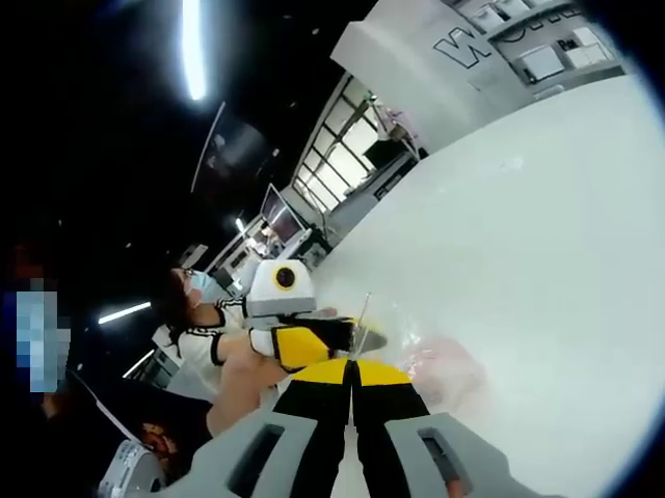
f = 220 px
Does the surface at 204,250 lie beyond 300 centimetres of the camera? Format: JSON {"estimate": true}
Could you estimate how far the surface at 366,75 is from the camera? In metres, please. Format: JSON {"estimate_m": 2.058}
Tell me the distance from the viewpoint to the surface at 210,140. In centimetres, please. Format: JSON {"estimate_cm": 70.2}
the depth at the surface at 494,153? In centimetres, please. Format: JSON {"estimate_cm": 43.8}
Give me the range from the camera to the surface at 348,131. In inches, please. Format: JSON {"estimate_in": 149.8}
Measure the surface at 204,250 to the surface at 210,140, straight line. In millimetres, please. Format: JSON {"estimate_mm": 4941}
